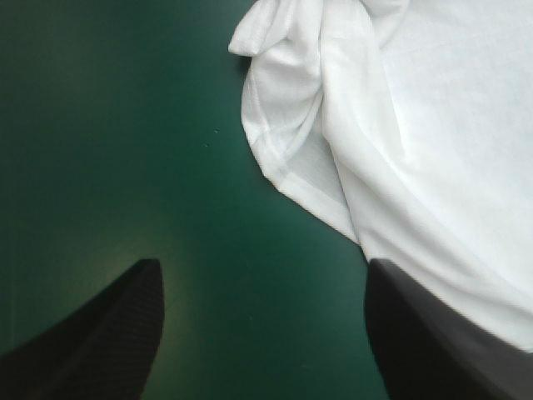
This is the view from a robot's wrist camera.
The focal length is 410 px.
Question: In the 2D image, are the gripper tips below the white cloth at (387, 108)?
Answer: yep

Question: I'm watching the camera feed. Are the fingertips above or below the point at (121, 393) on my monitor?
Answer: above

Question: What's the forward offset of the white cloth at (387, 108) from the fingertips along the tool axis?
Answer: 19.7 cm

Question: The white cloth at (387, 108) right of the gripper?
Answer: yep

